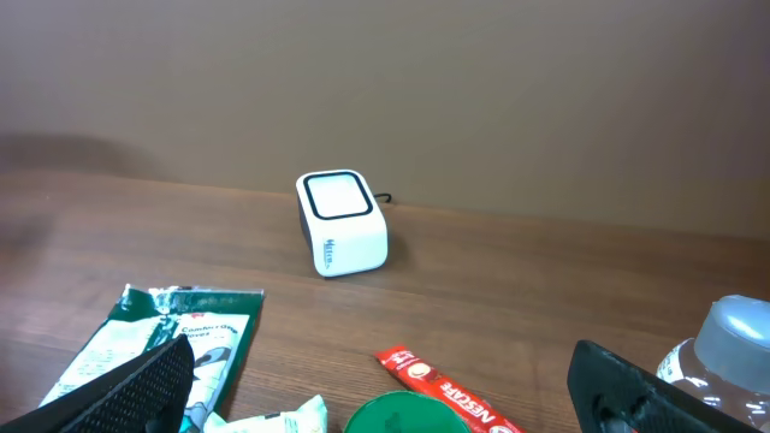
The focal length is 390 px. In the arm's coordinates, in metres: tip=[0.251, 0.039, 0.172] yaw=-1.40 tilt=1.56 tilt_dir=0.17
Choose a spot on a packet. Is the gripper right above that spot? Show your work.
Packet: at (404, 366)
Going straight down, the gripper lands: below the image
Offset right in the image ≈ 0.024 m
Offset up in the image ≈ 0.163 m
Image right, in the arm's axes = (cos(yaw), sin(yaw)) = (cos(-1.40), sin(-1.40)) = (0.170, -0.985)
Image up, in the arm's axes = (-sin(yaw), cos(yaw)) = (0.985, 0.170)
Move = offset right · image right + offset up · image up = 0.024 · (0.170, -0.985) + 0.163 · (0.985, 0.170) = (0.165, 0.004) m
Goal = tip + move = (0.251, 0.039) + (0.165, 0.004) = (0.416, 0.043) m
Length of the move = √(0.165² + 0.004²) = 0.165 m
Lined up (within 0.02 m)? 0.165 ≥ 0.02, so no
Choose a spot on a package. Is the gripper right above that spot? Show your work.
Package: at (207, 313)
Going straight down, the gripper lands: below the image
Offset right in the image ≈ -0.164 m
Offset up in the image ≈ 0.226 m
Image right, in the arm's axes = (cos(yaw), sin(yaw)) = (cos(-1.40), sin(-1.40)) = (0.170, -0.985)
Image up, in the arm's axes = (-sin(yaw), cos(yaw)) = (0.985, 0.170)
Move = offset right · image right + offset up · image up = -0.164 · (0.170, -0.985) + 0.226 · (0.985, 0.170) = (0.195, 0.200) m
Goal = tip + move = (0.251, 0.039) + (0.195, 0.200) = (0.446, 0.239) m
Length of the move = √(0.195² + 0.200²) = 0.279 m
Lined up (within 0.02 m)? 0.279 ≥ 0.02, so no
